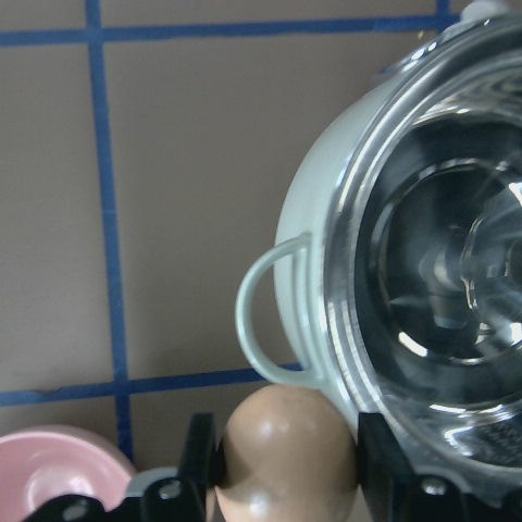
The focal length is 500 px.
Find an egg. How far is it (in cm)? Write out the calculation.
Pixel: (288, 443)
Opposite edges: (223, 453), (355, 453)
Apparent span = 355 − 223 = 132 px
Physical span ≈ 4.0 cm
Distance from the camera = focal length × physical span ÷ apparent span = 500 × 4.0 ÷ 132 = 15.2 cm
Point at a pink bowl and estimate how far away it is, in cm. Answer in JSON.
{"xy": [5, 479], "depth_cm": 33.1}
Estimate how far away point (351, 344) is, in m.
0.228
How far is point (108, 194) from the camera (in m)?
0.342
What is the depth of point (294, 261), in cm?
26.5
